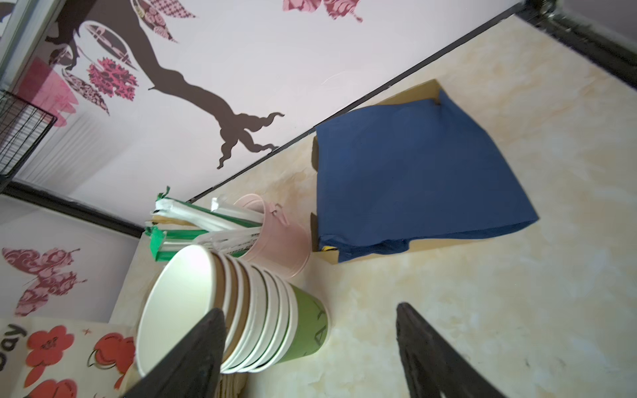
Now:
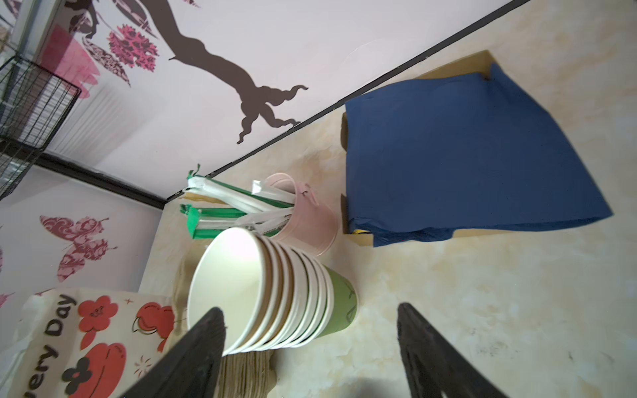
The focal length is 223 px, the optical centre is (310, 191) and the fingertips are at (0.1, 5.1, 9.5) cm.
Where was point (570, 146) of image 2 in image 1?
[504, 160]
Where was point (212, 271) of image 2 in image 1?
[169, 292]
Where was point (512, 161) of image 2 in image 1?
[458, 175]
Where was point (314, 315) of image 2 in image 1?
[274, 335]
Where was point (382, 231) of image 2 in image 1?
[346, 246]
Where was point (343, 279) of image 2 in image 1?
[313, 298]
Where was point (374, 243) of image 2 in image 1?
[339, 259]
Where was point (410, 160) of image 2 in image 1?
[373, 177]
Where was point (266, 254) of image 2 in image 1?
[219, 269]
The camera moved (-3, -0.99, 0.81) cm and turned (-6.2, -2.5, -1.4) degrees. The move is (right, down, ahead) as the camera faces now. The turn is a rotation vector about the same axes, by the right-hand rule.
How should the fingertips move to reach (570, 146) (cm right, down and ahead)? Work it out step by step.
Match in image 1: (504, 160)
Lens distortion: small
Without the rotation = (504, 160) rotated by (6.2, 2.5, 1.4) degrees = (527, 138)
Parallax in x = 527 − 570 = -43 px
Pixels from centre = 527 − 310 = 217 px
Depth = (focal length × move right − pixels from centre × move ahead) / parallax = (223 × (-3) − 217 × 0.81) / (-43) = (-669 − 175.77) / (-43) = -844.77 / (-43) = 19.6 cm
Right of the camera ≈ 22.9 cm
Down from the camera ≈ -3.7 cm
Offset = (right, down, depth) − fingertips = (22.9, -3.7, 19.6) − (0.1, 5.1, 9.5) = (22.8, -8.8, 10.1) cm
Would closing now pinch that exact spot? no
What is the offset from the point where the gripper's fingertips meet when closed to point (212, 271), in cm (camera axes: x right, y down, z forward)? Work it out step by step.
Match in image 1: (169, 292)
Lens distortion: small
Without the rotation = (169, 292) rotated by (6.2, 2.5, 1.4) degrees = (186, 259)
Parallax in x = 186 − 212 = -26 px
Pixels from centre = 186 − 310 = -124 px
Depth = (focal length × move right − pixels from centre × move ahead) / parallax = (223 × (-3) − (-124) × 0.81) / (-26) = (-669 − (-100.44)) / (-26) = -568.56 / (-26) = 21.9 cm
Right of the camera ≈ -9.6 cm
Down from the camera ≈ 7.3 cm
Offset = (right, down, depth) − fingertips = (-9.6, 7.3, 21.9) − (0.1, 5.1, 9.5) = (-9.7, 2.2, 12.4) cm
Would closing now pinch that exact spot? no
